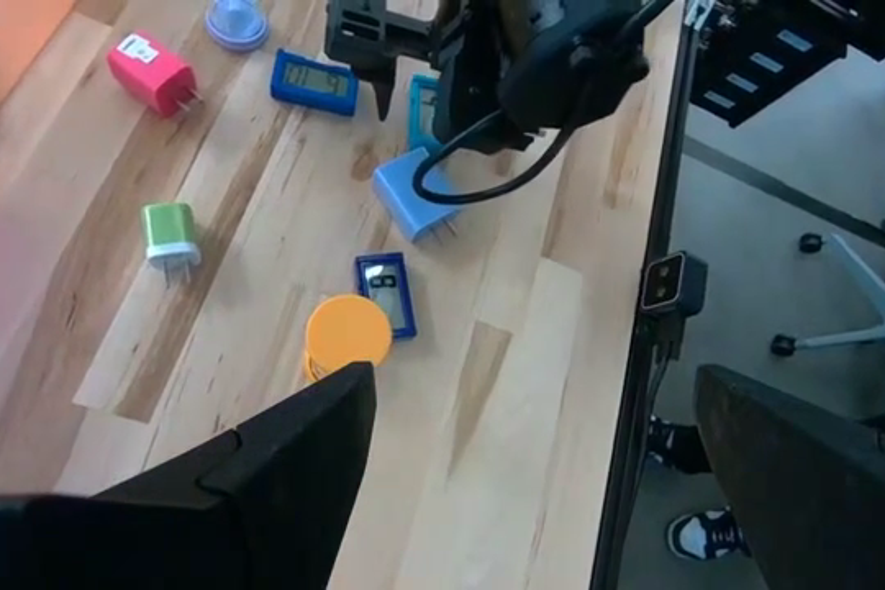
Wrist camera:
Operator: If I poke the left side of the red block seen at (153, 72), as seen in the image, does it move closer to the blue rectangle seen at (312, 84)?
Robot: yes
Operator: If the blue rectangle is the target, is a rightward correction in the camera view the wrong move?
Robot: yes
Operator: During a right-to-left gripper sweep in the camera's view, is the red block seen at (153, 72) reached after or before the gripper's present spot?
Robot: after
